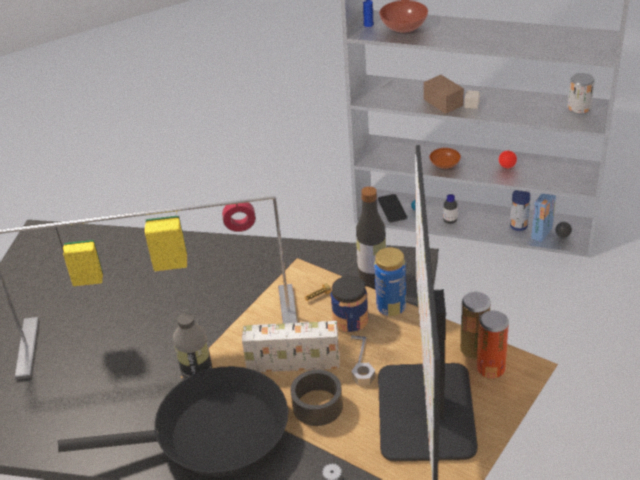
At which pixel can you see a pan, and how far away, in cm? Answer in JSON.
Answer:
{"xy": [210, 422], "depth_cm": 180.3}

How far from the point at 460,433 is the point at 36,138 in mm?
2930

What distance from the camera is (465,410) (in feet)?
5.83

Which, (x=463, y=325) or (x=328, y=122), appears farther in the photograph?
(x=328, y=122)

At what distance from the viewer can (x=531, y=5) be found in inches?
187.00

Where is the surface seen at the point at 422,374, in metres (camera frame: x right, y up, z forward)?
(0.192, -0.252, 1.847)

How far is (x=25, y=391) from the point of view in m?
1.90

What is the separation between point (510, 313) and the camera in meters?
3.20

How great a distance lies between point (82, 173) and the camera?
3.95 meters

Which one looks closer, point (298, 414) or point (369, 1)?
point (298, 414)

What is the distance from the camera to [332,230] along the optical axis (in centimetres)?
357.8

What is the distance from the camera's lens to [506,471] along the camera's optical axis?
2741 mm

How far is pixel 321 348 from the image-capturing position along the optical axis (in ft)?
6.07

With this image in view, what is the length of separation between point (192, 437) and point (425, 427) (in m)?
0.42

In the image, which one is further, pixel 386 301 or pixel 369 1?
pixel 369 1

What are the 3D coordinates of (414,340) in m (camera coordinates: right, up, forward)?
(0.185, -0.196, 1.928)

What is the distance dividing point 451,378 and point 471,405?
7.2cm

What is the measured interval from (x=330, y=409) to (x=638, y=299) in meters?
1.77
